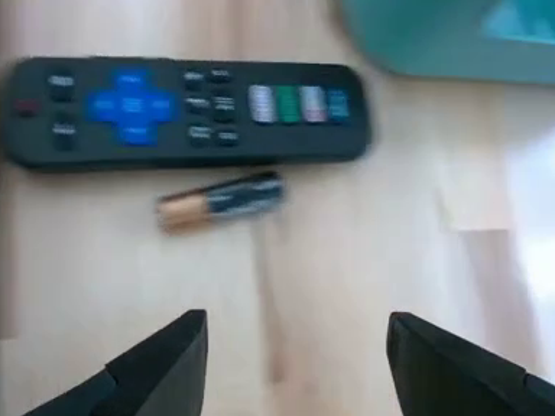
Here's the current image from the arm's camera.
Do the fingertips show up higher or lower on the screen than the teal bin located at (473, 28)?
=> Lower
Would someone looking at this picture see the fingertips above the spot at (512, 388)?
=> Yes
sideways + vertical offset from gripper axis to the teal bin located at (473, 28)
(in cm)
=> Right by 7.0 centimetres, then up by 7.3 centimetres
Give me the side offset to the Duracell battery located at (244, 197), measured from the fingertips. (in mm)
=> Left by 14 millimetres
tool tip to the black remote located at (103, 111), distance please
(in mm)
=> ~103 millimetres
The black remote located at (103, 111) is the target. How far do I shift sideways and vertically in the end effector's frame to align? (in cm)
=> Left by 6.2 centimetres, then up by 4.5 centimetres
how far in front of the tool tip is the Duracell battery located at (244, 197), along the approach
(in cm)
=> ~7.7 centimetres
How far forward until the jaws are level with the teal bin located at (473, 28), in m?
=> ~0.091 metres
